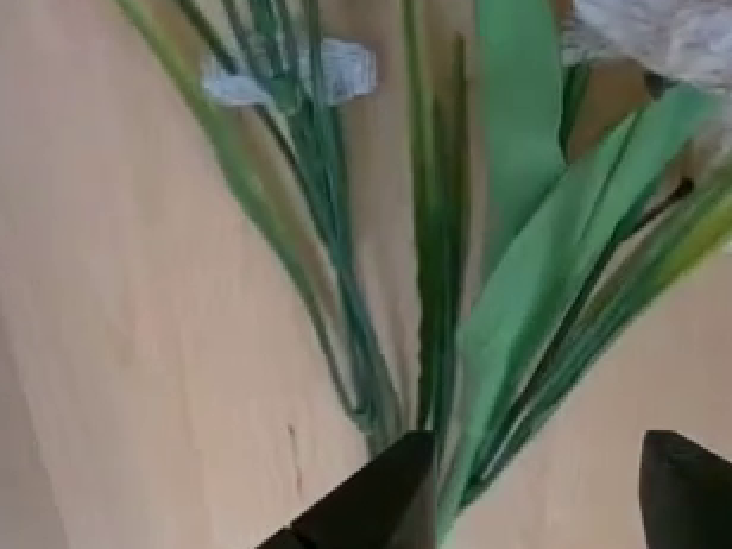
**How much farther into the scene does pixel (276,264) lie than pixel (440,79)?**
Pixel (276,264) is farther by 2.5 cm.

**What distance separates pixel (476,319) from the camera?**
About 15.8 cm.

**Which one is more in the foreground, pixel (388,150) or pixel (127,267)?**
Pixel (388,150), it seems.

**depth from camera for pixel (248,229)**
Its depth is about 17.6 cm.

